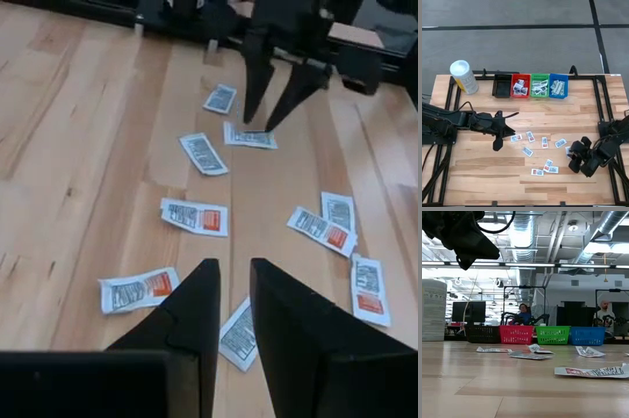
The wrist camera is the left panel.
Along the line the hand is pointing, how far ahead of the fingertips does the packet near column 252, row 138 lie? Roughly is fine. Around 33 cm.
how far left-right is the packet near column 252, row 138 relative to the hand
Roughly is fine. Right: 5 cm.
